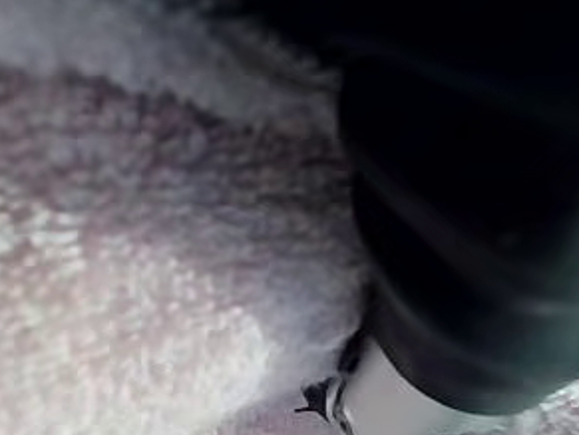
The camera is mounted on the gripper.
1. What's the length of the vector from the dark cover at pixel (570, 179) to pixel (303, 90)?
~4.3 cm
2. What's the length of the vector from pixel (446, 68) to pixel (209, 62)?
~4.0 cm
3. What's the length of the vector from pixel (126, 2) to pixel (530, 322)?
~7.0 cm
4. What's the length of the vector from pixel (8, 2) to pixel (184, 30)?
~2.4 cm
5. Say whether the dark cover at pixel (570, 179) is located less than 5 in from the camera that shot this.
Yes.
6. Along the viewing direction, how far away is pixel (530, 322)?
Pixel (530, 322) sits about 7.3 cm away.
